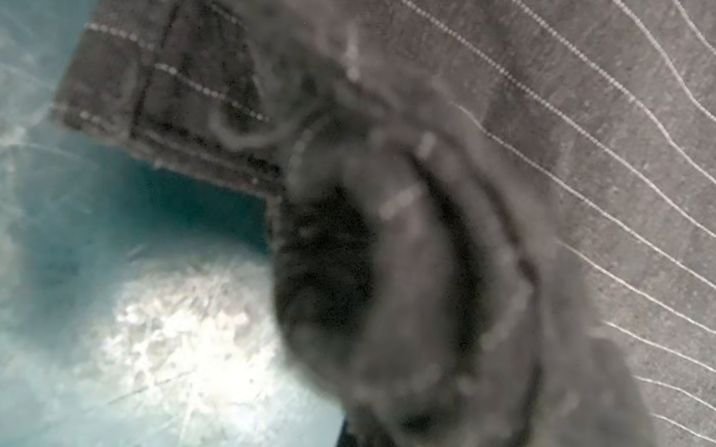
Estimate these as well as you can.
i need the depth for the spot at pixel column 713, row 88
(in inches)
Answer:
I'd estimate 4.7 in.
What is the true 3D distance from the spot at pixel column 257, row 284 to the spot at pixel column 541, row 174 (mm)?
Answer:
The distance is about 65 mm.
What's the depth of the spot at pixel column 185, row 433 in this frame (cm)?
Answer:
About 11.7 cm from the camera.
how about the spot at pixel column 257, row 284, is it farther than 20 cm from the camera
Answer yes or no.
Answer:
No
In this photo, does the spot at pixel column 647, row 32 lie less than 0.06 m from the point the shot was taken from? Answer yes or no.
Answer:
No
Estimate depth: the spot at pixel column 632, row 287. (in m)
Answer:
Approximately 0.143 m.
